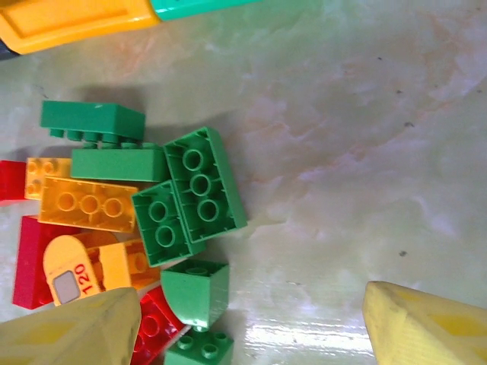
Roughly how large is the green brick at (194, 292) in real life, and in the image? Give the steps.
Real size ≈ 4.1 cm
Edge pixels: (193, 325), (195, 260)
Size in pixels = √((195 − 193)² + (325 − 260)²) = 65 px
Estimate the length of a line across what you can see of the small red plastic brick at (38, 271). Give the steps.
Real size ≈ 6.0 cm
Edge pixels: (28, 308), (51, 224)
Size in pixels = √((51 − 28)² + (308 − 224)²) = 87 px
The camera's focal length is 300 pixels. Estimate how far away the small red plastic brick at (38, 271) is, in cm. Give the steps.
Depth = focal length × real size / size in pixels = 300 × 6.0 / 87 = 20.7 cm
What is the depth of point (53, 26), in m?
0.195
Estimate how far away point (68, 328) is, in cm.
6.8
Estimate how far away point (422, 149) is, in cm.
16.2
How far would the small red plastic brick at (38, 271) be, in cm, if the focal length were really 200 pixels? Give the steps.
Depth = focal length × real size / size in pixels = 200 × 6.0 / 87 = 13.8 cm
